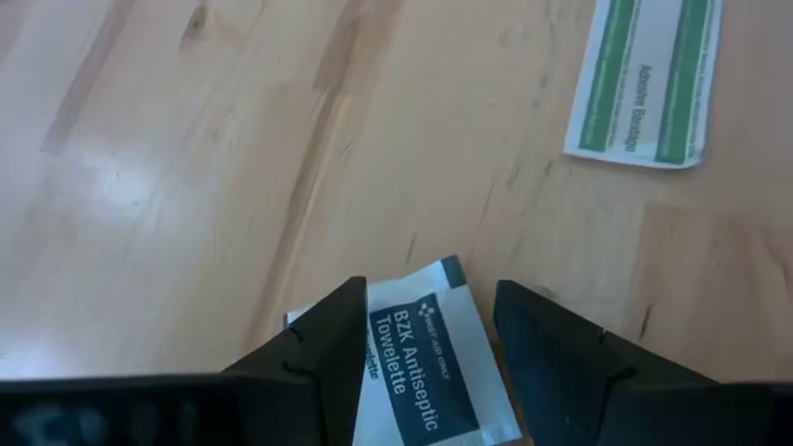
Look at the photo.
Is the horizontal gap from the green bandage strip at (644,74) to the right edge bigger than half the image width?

No.

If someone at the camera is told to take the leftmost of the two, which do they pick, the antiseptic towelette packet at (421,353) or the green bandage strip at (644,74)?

The antiseptic towelette packet.

